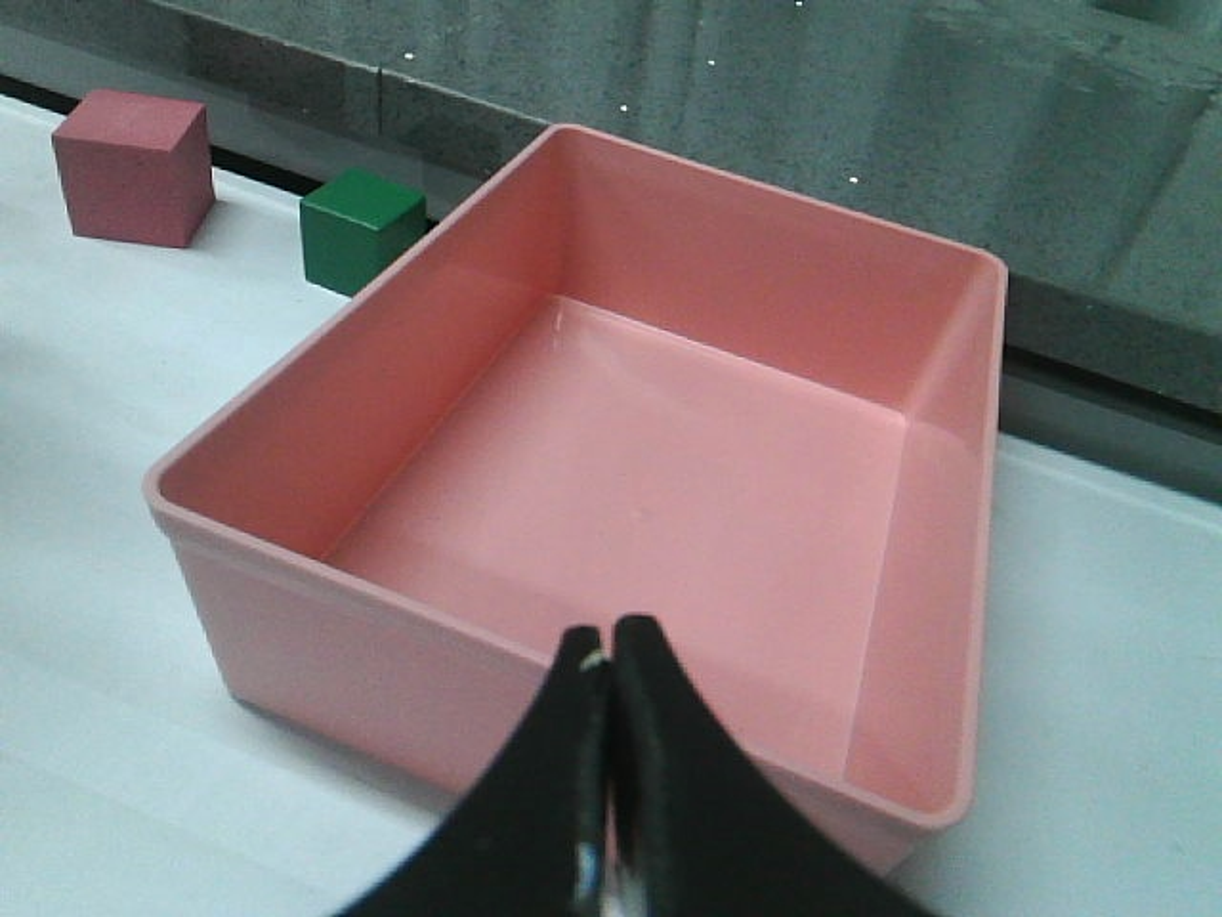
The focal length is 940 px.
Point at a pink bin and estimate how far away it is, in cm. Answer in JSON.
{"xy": [663, 386], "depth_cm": 49.8}
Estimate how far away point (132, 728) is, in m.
0.315
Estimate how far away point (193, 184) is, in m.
0.530
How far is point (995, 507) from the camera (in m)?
0.478
